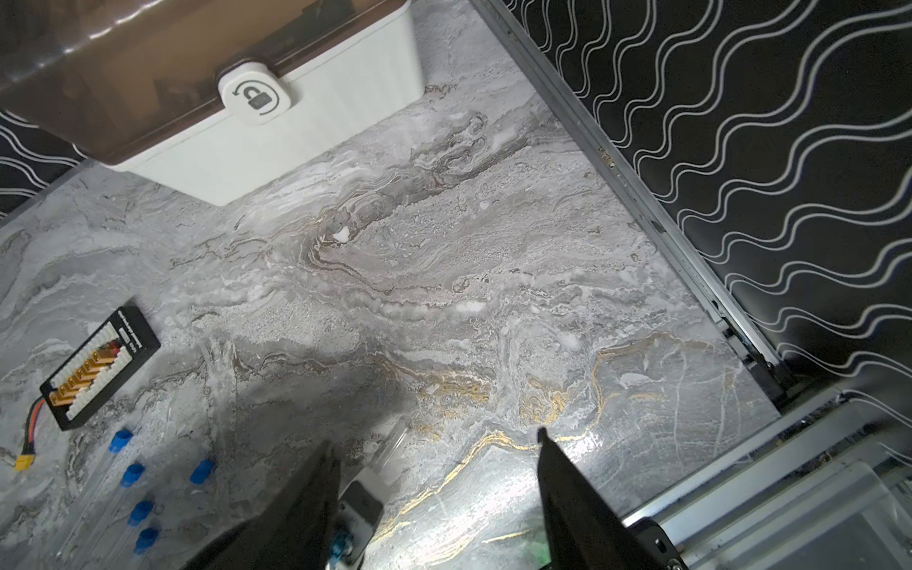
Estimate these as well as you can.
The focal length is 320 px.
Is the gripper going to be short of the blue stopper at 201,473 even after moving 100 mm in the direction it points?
yep
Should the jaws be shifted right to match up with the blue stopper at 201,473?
nope
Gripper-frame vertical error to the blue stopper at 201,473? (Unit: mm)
Looks like 261 mm down.
